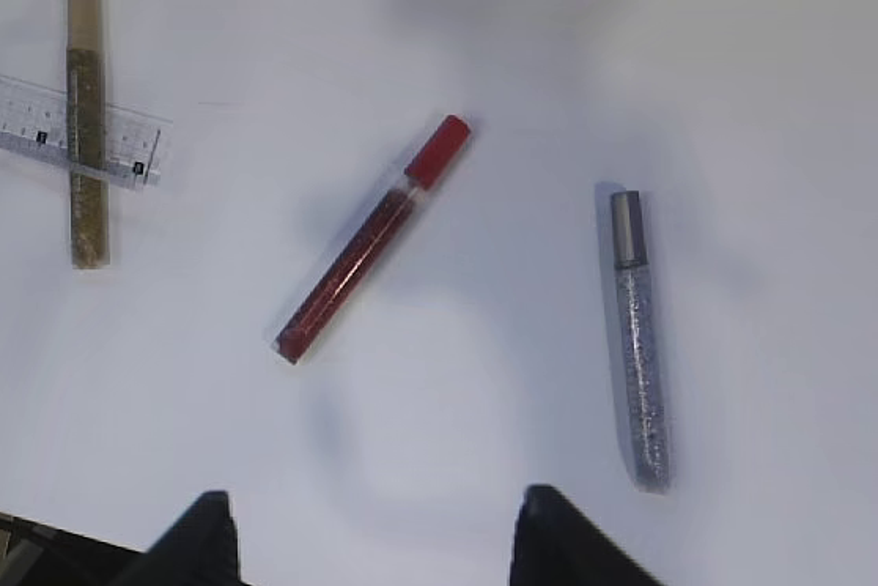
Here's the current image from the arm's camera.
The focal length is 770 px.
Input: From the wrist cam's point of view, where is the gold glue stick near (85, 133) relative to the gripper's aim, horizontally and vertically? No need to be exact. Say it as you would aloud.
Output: One hundred twenty-three millimetres left, then sixteen millimetres up
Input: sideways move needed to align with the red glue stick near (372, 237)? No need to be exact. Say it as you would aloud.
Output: Five millimetres right
